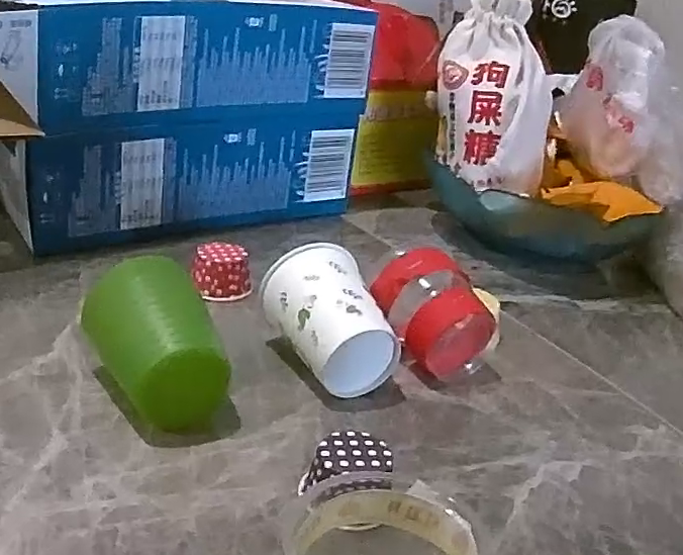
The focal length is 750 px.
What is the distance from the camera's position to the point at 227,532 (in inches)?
13.31

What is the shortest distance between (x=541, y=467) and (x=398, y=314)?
0.132m

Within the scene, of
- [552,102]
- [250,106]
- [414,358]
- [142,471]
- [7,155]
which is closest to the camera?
[142,471]

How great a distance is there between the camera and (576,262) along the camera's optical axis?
68.8 cm

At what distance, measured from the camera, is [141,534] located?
0.328 meters

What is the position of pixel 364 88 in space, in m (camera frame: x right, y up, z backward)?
(0.024, 0.179, -0.698)

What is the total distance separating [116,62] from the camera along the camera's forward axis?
0.539 meters

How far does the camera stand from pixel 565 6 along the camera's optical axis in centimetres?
99.0

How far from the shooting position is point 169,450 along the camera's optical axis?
0.387m

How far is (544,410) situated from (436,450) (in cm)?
9.6

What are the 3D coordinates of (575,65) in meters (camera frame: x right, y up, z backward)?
(0.339, 0.315, -1.029)

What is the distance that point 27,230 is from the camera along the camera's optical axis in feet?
1.864

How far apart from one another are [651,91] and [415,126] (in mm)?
268

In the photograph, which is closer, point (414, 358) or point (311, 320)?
point (311, 320)

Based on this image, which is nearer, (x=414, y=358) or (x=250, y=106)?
(x=414, y=358)

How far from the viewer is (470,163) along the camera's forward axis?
653mm

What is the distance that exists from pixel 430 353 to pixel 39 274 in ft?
0.994

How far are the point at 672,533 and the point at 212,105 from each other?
465 mm

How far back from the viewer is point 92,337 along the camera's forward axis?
41.5 cm

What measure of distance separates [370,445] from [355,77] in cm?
41.7

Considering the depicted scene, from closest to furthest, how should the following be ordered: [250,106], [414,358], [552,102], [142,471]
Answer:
[142,471] < [414,358] < [250,106] < [552,102]

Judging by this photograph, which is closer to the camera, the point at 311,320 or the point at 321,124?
the point at 311,320

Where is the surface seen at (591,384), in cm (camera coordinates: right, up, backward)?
(17.9, -7.0, -51.3)
